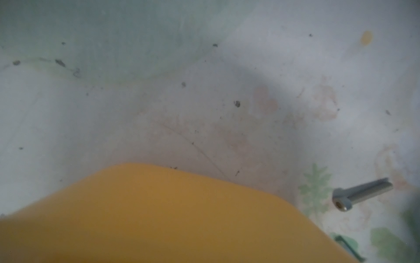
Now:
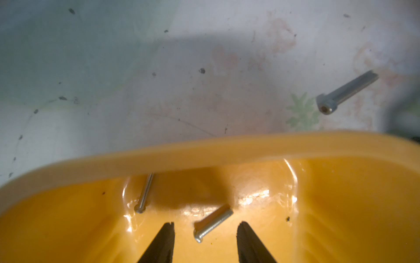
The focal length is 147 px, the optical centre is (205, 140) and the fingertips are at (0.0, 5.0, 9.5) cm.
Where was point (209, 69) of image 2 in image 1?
[245, 106]
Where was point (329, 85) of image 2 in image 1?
[349, 169]
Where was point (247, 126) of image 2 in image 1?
[260, 176]
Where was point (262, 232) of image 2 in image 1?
out of view
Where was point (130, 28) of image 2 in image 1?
[176, 22]
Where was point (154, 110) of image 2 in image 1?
[169, 122]
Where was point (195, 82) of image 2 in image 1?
[225, 112]
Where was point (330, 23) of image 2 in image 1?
[372, 113]
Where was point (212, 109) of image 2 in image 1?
[232, 147]
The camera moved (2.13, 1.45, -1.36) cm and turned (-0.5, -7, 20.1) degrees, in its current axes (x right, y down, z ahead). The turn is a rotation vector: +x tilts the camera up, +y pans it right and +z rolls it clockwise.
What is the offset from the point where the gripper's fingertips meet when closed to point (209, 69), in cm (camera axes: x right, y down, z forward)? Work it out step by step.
Same point in image 1: (245, 106)
Lens distortion: small
Without the rotation = (245, 106) rotated by (0.5, 7, -20.1) degrees = (250, 88)
Shift in x = 250 - 209 = 41 px
Pixels from centre = 250 - 205 = 45 px
Depth = (focal length * move right - pixels from centre * move ahead) / shift = (147 * 2.13 - 45 * (-1.36)) / 41 = (313.11 - (-61.2)) / 41 = 374.31 / 41 = 9.1 cm
Right of the camera: about 0.3 cm
Down from the camera: about -4.1 cm
From the fingertips = (right, down, depth) - fingertips = (0.3, -4.1, 9.1) - (0.0, 5.0, 9.5) = (0.3, -9.1, -0.4) cm
Between the fingers? no
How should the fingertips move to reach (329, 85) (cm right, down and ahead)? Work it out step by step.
Same point in image 1: (349, 169)
Lens distortion: small
Without the rotation = (349, 169) rotated by (0.5, 7, -20.1) degrees = (390, 110)
Shift in x = 390 - 329 = 61 px
Pixels from centre = 390 - 205 = 185 px
Depth = (focal length * move right - pixels from centre * move ahead) / shift = (147 * 2.13 - 185 * (-1.36)) / 61 = (313.11 - (-251.6)) / 61 = 564.71 / 61 = 9.3 cm
Right of the camera: about 7.9 cm
Down from the camera: about -3.2 cm
From the fingertips = (right, down, depth) - fingertips = (7.9, -3.2, 9.3) - (0.0, 5.0, 9.5) = (7.9, -8.2, -0.2) cm
Between the fingers? no
